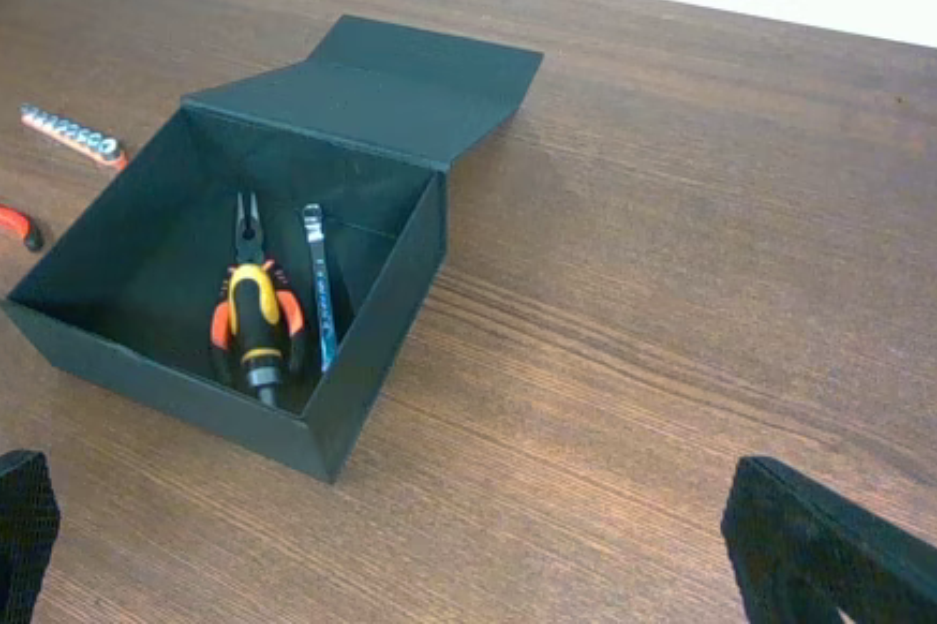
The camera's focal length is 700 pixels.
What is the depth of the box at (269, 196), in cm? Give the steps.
Physical size ≈ 21.1 cm
Edges: (153, 140), (431, 275)
Size in pixels = √((431 - 153)² + (275 - 140)²) = 309 px
Depth = focal length · physical size / size in pixels = 700 · 21.1 / 309 = 47.8 cm
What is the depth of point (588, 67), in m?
0.613
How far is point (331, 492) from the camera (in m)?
0.389
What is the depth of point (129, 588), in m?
0.364
